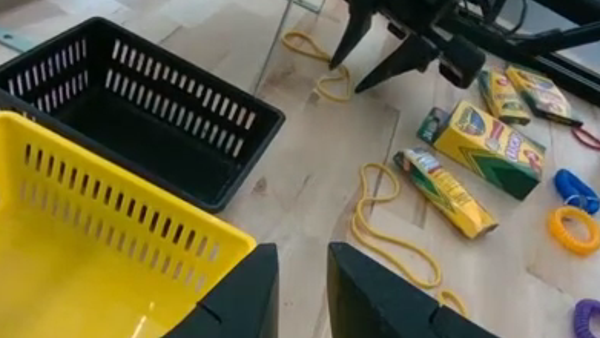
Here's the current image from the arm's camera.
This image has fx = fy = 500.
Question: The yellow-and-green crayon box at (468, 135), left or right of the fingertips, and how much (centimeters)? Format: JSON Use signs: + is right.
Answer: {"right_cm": 18.3}

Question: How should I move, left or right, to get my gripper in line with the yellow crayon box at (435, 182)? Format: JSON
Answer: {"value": "right"}

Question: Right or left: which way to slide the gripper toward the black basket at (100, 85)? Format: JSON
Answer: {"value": "left"}

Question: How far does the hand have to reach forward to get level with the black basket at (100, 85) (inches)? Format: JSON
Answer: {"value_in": 10.4}

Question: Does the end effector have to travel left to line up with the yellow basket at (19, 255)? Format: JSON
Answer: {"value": true}

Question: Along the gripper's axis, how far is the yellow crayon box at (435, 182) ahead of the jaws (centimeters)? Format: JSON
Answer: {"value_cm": 28.4}

